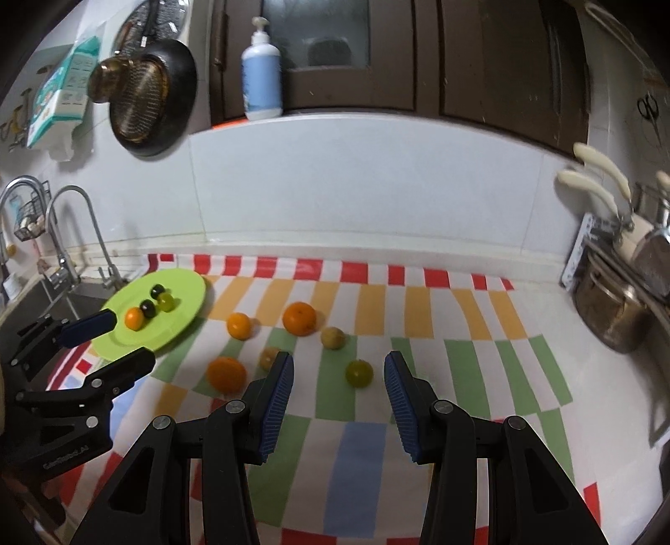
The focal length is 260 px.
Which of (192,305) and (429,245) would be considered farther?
(429,245)

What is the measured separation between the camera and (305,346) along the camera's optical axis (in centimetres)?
29.5

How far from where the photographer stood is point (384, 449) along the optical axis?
0.192 meters

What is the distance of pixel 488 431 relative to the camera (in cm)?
6.5

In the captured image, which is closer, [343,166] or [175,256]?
[343,166]

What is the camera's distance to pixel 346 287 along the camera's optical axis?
38.9 cm

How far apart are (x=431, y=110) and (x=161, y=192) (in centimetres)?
50.7

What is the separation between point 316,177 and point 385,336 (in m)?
0.248

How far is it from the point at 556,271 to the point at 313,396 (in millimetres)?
504

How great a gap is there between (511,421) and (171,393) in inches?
11.94

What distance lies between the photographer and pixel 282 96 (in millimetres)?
317

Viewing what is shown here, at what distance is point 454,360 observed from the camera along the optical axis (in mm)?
272

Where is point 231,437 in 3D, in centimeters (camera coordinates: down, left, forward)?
(4.3, 3.1, 6.0)

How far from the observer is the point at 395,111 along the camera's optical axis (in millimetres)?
343

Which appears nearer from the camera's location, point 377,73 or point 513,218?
point 377,73

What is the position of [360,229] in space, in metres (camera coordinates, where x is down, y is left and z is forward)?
(-0.094, -0.034, 0.407)

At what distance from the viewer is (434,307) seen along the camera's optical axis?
0.349 m

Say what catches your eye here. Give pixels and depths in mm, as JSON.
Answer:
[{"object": "green fruit", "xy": [359, 374], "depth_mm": 240}, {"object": "counter", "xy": [545, 319], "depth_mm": 315}, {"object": "striped cloth", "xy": [419, 310], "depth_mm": 344}]
